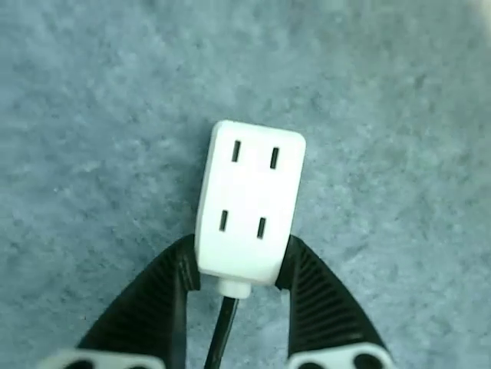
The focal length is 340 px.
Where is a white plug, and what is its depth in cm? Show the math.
Location: (255, 161)
Opposite edges: (230, 297), (261, 126)
Apparent size = √((261 - 230)² + (297 - 126)²) = 174 px
Physical size ≈ 5.9 cm
Distance from the camera = focal length × physical size / apparent size = 340 × 5.9 / 174 = 11.5 cm
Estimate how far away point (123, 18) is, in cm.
11.3
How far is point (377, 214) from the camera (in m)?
0.14
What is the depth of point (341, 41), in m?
0.12
